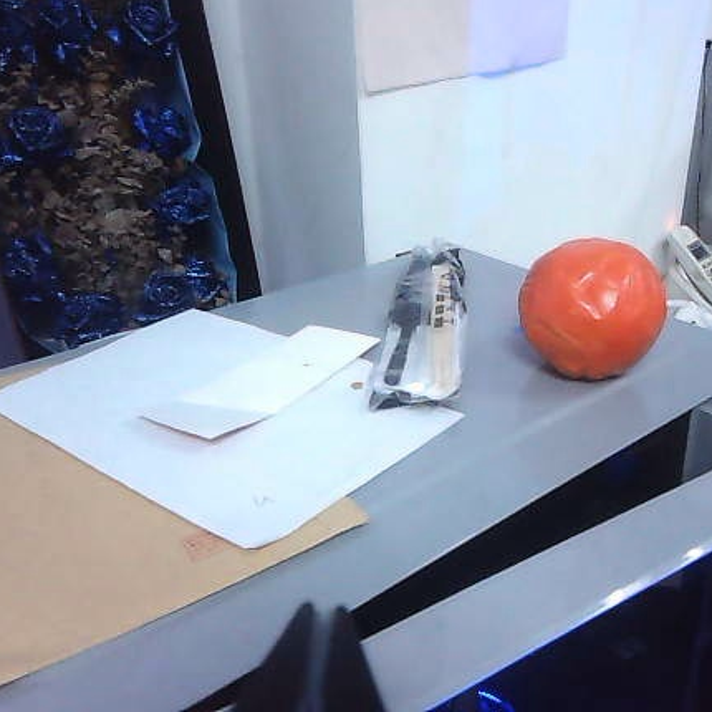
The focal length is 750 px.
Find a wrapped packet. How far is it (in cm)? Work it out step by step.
Position in the image: (421, 323)
Edge pixels: (386, 326), (464, 331)
Apparent span = √((464 - 386)² + (331 - 326)²) = 78 px
Actual span ≈ 4.9 cm
Distance = focal length × actual span / apparent span = 750 × 4.9 / 78 = 47.1 cm
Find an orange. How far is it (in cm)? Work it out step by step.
Position in the image: (593, 305)
Edge pixels: (519, 308), (668, 308)
Apparent span = 668 - 519 = 149 px
Actual span ≈ 7.5 cm
Distance = focal length × actual span / apparent span = 750 × 7.5 / 149 = 37.8 cm
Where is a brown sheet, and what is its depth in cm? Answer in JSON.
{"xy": [35, 538], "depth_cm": 29.7}
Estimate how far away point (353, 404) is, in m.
0.384
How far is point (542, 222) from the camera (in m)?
0.896
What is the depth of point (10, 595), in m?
0.270
